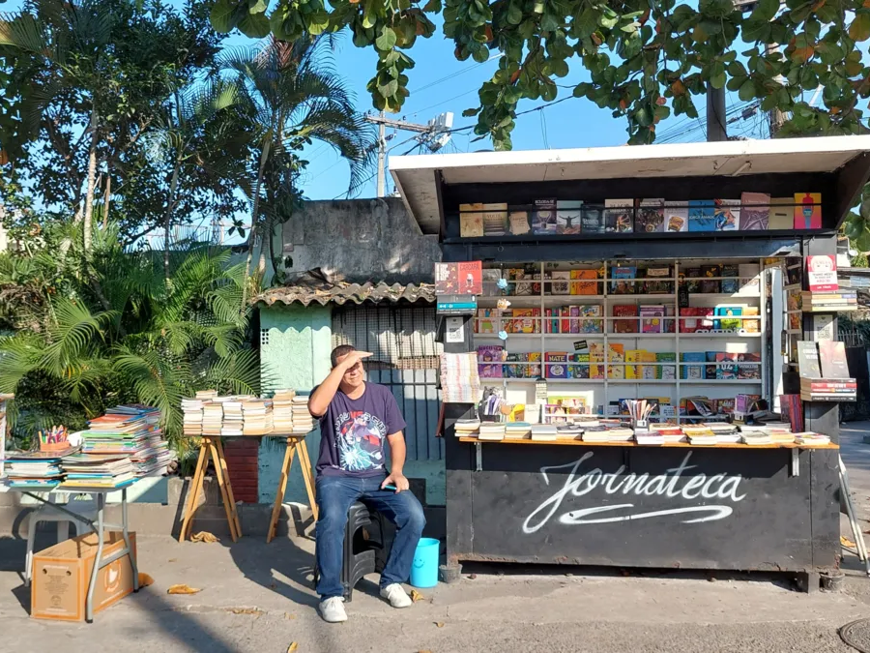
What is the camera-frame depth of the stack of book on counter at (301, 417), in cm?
709.4
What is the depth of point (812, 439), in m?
5.42
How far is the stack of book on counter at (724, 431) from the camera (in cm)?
567.8
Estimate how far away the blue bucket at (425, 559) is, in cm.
560.9
